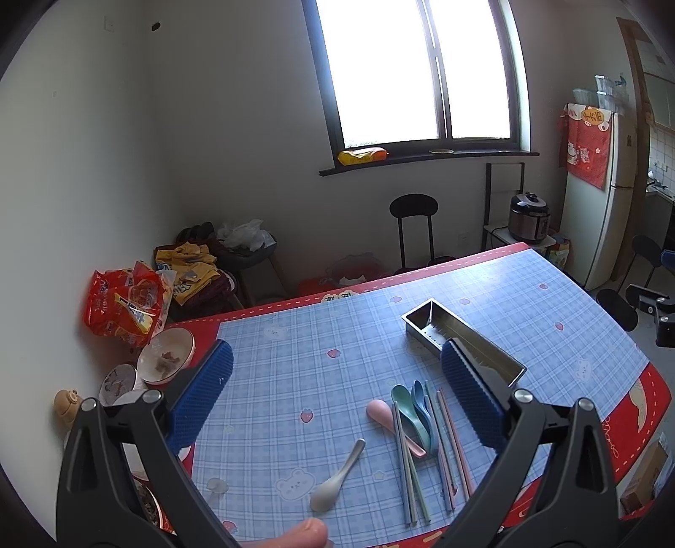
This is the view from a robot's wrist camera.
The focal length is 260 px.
Is the red snack bag @ (127, 304) nearer than 1 metre to the camera or not?
Yes.

Is the white spoon @ (338, 479) nearer than 0.2 metres to the camera or not?
No.

Is the spot at pixel (384, 130) nearer than 0.89 metres to the camera or not?
No.

Is the spot at pixel (206, 248) nearer than 2 metres to the camera or not?
Yes.

Is the spot at pixel (276, 122) nearer than 0.6 metres to the camera or not?
No.

